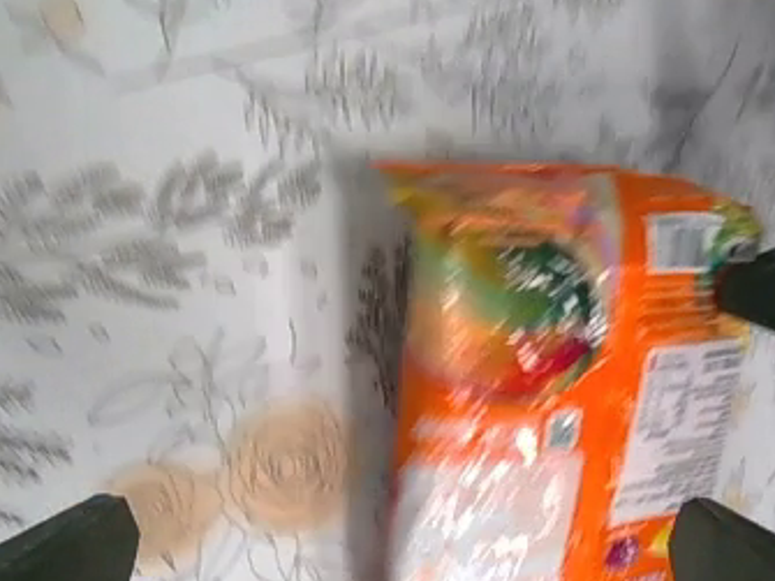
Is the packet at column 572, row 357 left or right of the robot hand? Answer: Right.
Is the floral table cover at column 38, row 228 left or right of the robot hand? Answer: Left.
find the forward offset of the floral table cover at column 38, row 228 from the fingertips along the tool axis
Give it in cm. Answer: 8.8 cm.
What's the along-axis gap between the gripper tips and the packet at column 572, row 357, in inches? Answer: 3.5 in.
